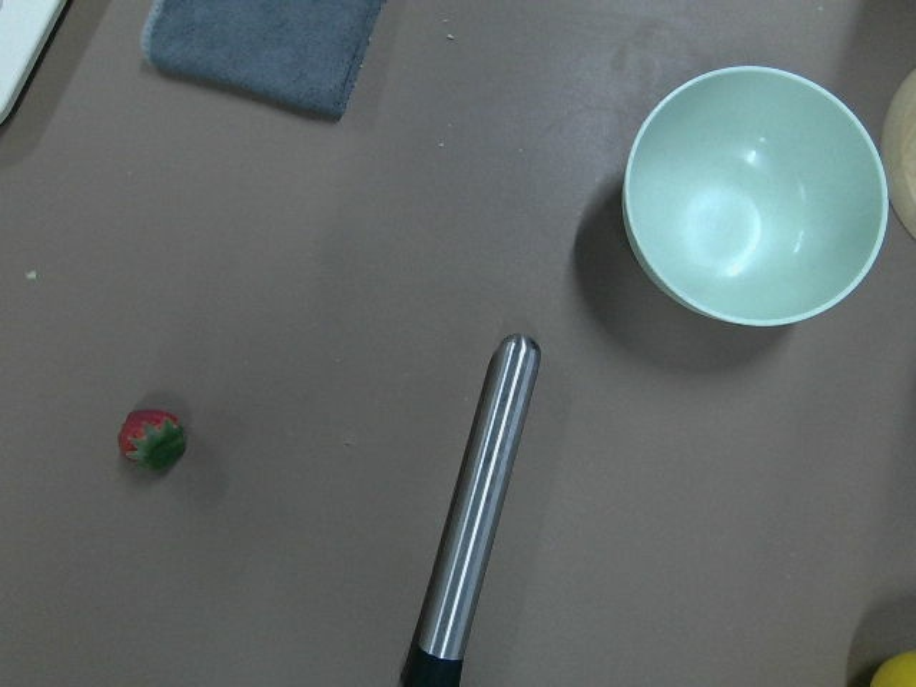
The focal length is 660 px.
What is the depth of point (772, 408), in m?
0.38
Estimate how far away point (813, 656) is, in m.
0.36
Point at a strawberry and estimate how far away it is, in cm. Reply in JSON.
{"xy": [150, 437], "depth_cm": 34.1}
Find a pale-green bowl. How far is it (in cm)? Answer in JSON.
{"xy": [754, 186], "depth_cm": 37.6}
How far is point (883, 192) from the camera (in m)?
0.33
